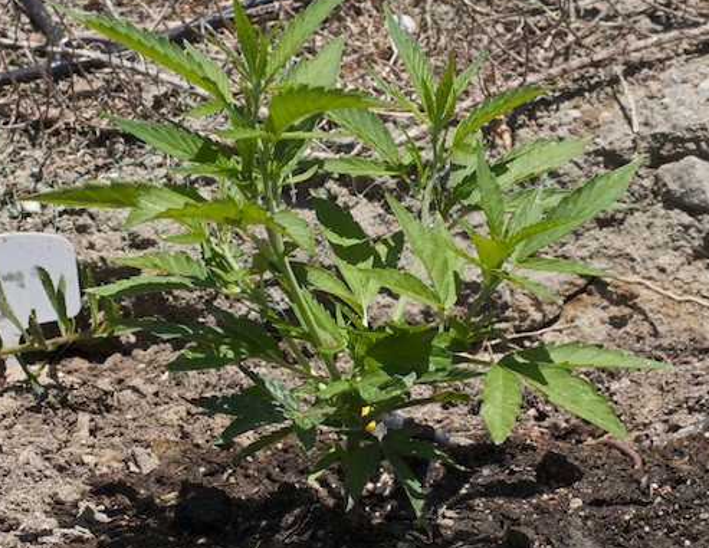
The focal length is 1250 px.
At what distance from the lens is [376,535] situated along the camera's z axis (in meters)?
2.85

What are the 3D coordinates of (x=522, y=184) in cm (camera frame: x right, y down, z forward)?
(51, -27, 381)

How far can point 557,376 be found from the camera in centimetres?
240

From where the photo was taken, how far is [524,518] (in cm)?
286

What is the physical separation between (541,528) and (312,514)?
0.53 m

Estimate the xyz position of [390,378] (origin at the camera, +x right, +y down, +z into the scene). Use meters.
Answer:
(0.07, 0.21, 2.44)

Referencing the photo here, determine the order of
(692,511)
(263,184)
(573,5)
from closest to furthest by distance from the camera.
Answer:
(263,184)
(692,511)
(573,5)

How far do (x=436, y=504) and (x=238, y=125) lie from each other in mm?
1123

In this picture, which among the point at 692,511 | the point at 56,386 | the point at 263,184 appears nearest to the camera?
the point at 263,184

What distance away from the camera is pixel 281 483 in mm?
2999

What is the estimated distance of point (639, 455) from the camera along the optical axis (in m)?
3.09

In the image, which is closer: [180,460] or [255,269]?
[255,269]

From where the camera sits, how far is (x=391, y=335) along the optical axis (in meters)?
2.47

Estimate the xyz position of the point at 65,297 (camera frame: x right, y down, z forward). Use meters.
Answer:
(-0.79, 0.06, 3.41)

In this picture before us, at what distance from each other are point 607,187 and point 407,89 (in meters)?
1.79

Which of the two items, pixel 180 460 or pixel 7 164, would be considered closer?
pixel 180 460

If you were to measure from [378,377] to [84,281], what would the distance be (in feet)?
4.24

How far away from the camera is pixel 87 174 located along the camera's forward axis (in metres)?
3.82

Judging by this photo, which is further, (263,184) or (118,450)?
(118,450)

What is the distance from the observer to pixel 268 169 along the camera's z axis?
2.38 metres

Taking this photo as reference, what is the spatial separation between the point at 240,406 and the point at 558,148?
89 centimetres

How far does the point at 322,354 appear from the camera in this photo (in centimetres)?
254

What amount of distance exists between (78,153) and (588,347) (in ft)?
6.52
